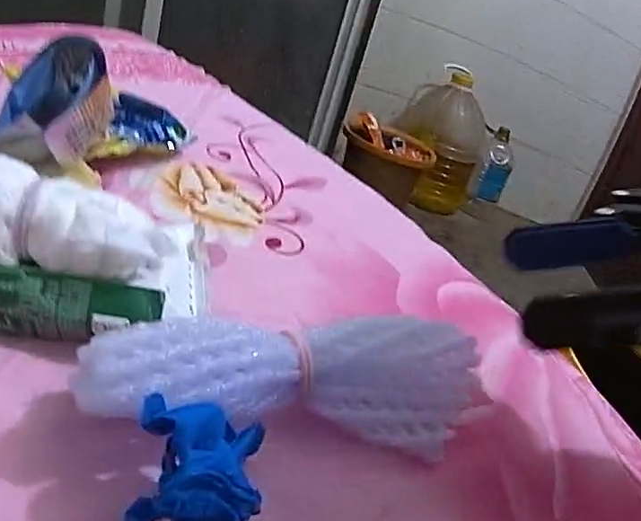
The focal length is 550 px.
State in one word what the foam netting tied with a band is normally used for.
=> Cushioning
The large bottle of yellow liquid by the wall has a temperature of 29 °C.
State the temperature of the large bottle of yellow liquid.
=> The large bottle of yellow liquid is at 29 °C.
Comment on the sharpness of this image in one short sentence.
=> The image is somewhat soft and lacks fine detail.
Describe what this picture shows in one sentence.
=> A table with a pink floral cloth holds a bundle of white foam netting, a crumpled blue item, a green package and some wrappers, with a bucket and bottles on the floor behind it and dark gripper jaws at the right.
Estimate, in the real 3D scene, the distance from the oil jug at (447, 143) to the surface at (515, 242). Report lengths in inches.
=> About 66.4 inches
